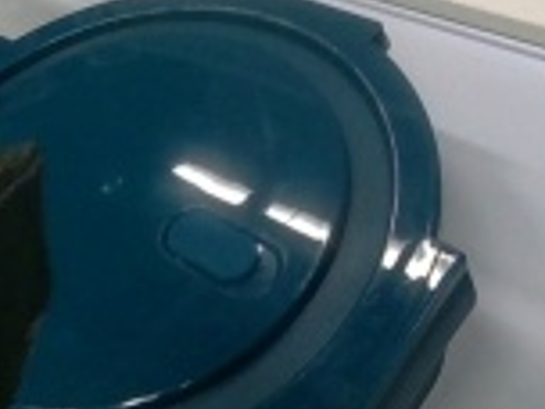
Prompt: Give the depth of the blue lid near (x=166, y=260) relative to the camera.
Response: 17.5 cm

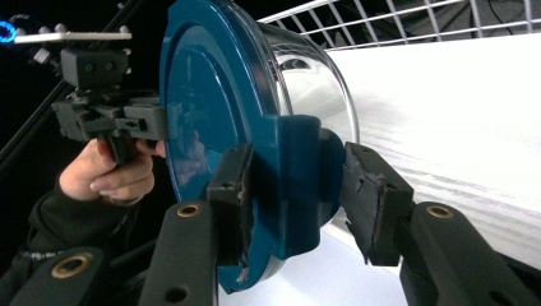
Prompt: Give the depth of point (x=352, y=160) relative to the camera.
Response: 9.2 cm

